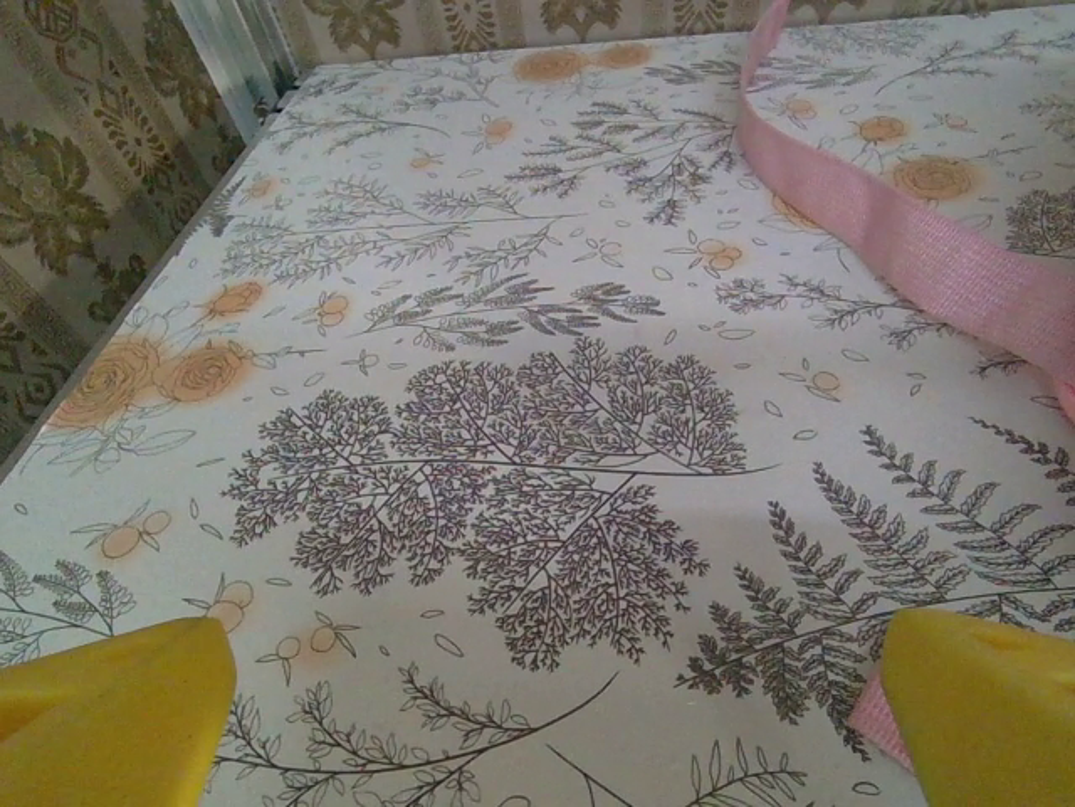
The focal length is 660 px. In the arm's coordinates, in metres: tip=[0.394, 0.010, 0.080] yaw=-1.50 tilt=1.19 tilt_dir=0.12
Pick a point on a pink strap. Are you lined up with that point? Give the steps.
Pink strap: at (907, 236)
Going straight down, the gripper lands at: (591, 758)
Error right in the picture ≈ 0.113 m
Error up in the picture ≈ 0.145 m
Picture right, in the arm's axes = (cos(yaw), sin(yaw)) = (cos(-1.50), sin(-1.50)) = (0.071, -0.997)
Picture up, in the arm's axes = (-sin(yaw), cos(yaw)) = (0.997, 0.071)
Move = error right * picture right + error up * picture up = 0.113 * (0.071, -0.997) + 0.145 * (0.997, 0.071) = (0.153, -0.102) m
New position = tip + move = (0.394, 0.010) + (0.153, -0.102) = (0.547, -0.092) m
Length of the move = sqrt(0.153^2 + (-0.102)^2) = 0.184 m
Lined up (within 0.02 m)? 0.184 >= 0.02, so no
